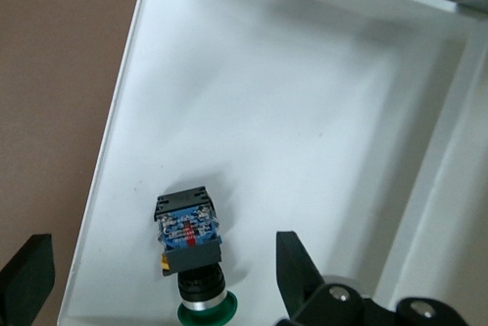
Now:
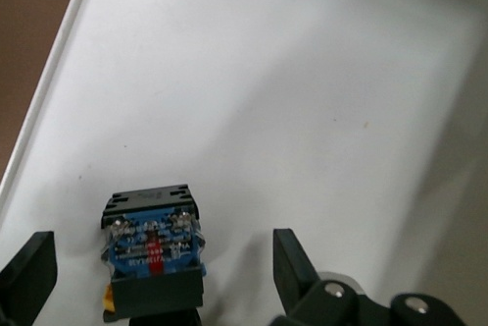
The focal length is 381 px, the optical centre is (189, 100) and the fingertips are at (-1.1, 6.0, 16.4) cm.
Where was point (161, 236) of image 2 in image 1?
[192, 223]
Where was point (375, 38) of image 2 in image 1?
[323, 76]
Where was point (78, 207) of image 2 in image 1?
[137, 208]
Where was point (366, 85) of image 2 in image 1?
[319, 108]
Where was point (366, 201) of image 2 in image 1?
[324, 183]
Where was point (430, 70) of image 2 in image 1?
[364, 91]
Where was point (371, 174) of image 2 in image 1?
[327, 165]
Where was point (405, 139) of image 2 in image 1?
[349, 139]
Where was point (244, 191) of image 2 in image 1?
[242, 186]
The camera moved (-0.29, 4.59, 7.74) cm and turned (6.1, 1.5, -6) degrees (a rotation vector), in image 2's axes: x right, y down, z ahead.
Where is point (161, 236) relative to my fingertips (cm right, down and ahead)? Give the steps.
Same point in image 1: (192, 223)
Lens distortion: small
Without the rotation = (192, 223) rotated by (-6.1, -1.5, 6) degrees = (166, 269)
Shift in y = 269 - 236 = 33 px
Pixels from centre = 269 - 100 = 169 px
Depth = (focal length * move down - pixels from centre * move ahead) / shift = (381 * 4.59 - 169 * 7.74) / 33 = (1748.79 - 1308.06) / 33 = 440.73 / 33 = 13.4 cm
Right of the camera = (x - centre x) * depth / focal length = (161 - 189) * 13.4 / 381 = -1.0 cm
Down from the camera = (y - centre y) * depth / focal length = (236 - 100) * 13.4 / 381 = 4.8 cm
From the fingertips = (right, down, depth) - fingertips = (-1.0, 4.8, 13.4) - (-1.1, 6.0, 16.4) = (0.1, -1.2, -3.0) cm
Between the fingers? maybe
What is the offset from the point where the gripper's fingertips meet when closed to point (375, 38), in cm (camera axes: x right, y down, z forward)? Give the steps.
Same point in image 1: (323, 76)
Lens distortion: small
Without the rotation = (323, 76) rotated by (-6.1, -1.5, 6) degrees = (312, 130)
Shift in y = 130 - 38 = 92 px
Pixels from centre = 130 - 100 = 30 px
Depth = (focal length * move down - pixels from centre * move ahead) / shift = (381 * 4.59 - 30 * 7.74) / 92 = (1748.79 - 232.2) / 92 = 1516.59 / 92 = 16.5 cm
Right of the camera = (x - centre x) * depth / focal length = (375 - 189) * 16.5 / 381 = 8.1 cm
Down from the camera = (y - centre y) * depth / focal length = (38 - 100) * 16.5 / 381 = -2.7 cm
From the fingertips = (right, down, depth) - fingertips = (8.1, -2.7, 16.5) - (-1.1, 6.0, 16.4) = (9.2, -8.7, 0.1) cm
Between the fingers? no
